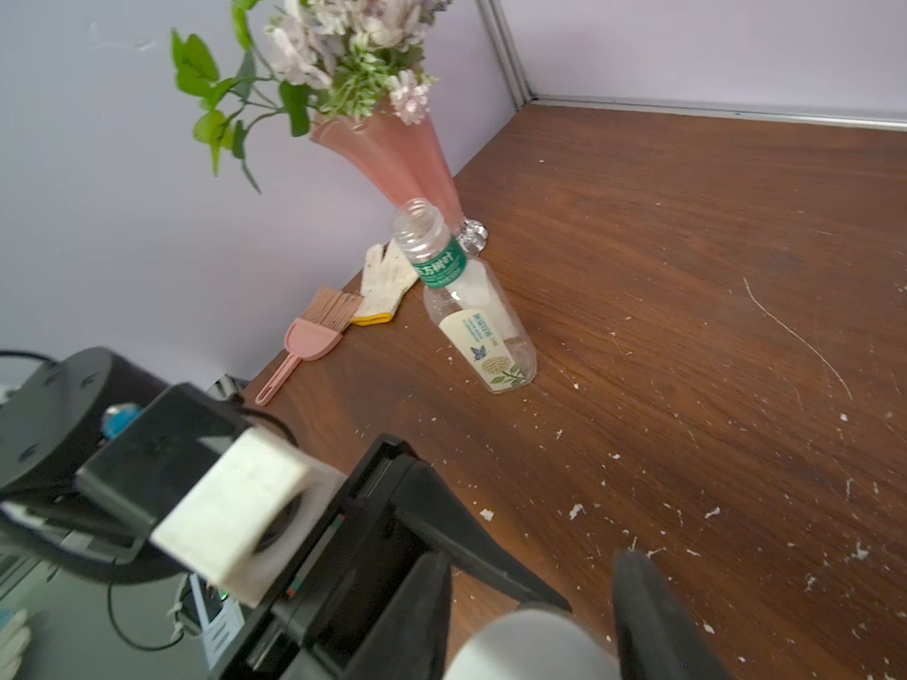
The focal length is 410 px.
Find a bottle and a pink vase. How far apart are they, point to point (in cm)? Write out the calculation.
Bottle: at (467, 304), depth ~ 34.8 cm
Pink vase: at (390, 149), depth ~ 43.6 cm
Difference across the image ~ 18.7 cm
Depth difference = 43.6 - 34.8 = 8.8 cm
Straight-line distance = sqrt(difference across the image**2 + depth difference**2) = sqrt(18.7**2 + 8.8**2) = 20.7 cm
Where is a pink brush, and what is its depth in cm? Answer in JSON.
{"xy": [317, 330], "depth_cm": 61.3}
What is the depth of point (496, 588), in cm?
16.4
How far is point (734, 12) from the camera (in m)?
0.480
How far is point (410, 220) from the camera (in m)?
0.310
